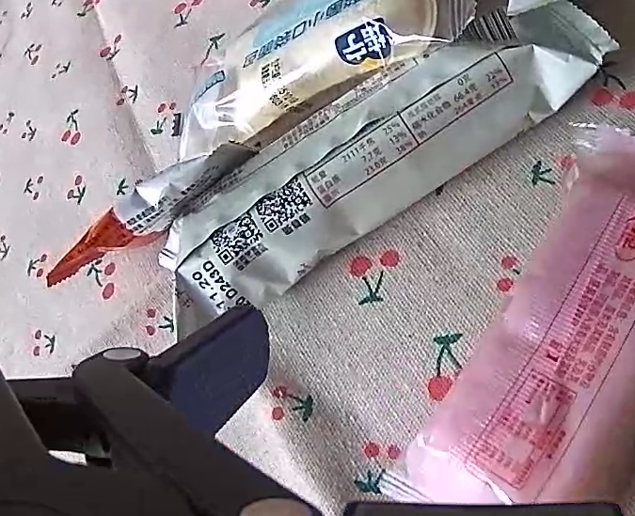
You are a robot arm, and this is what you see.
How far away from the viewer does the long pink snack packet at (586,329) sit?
0.129 metres

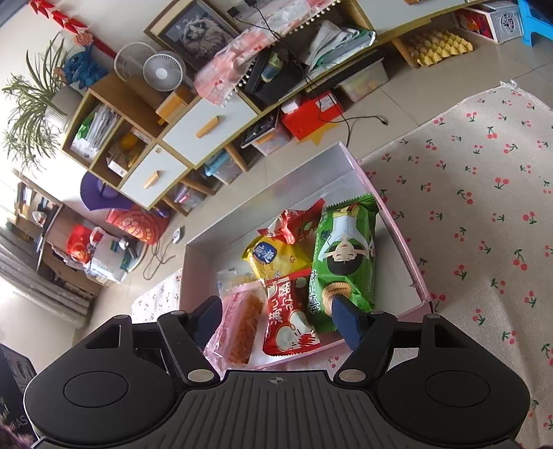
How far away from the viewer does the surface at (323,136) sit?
0.917 metres

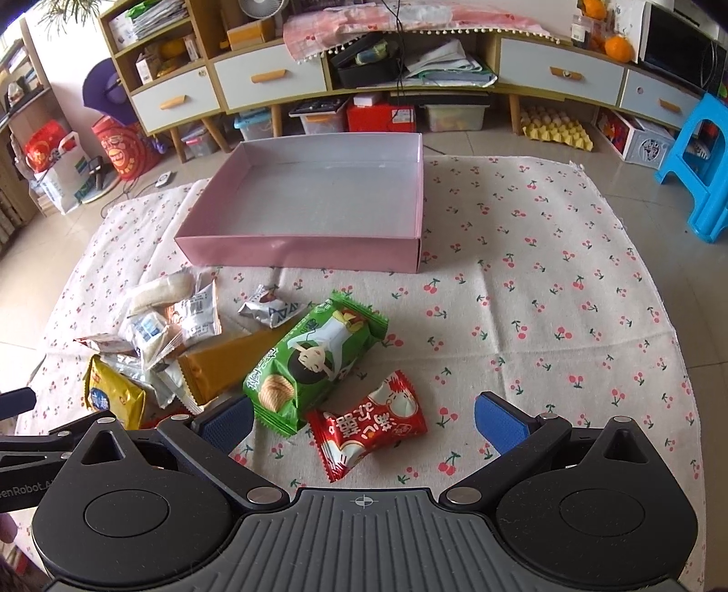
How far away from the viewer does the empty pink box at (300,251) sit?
0.306 metres

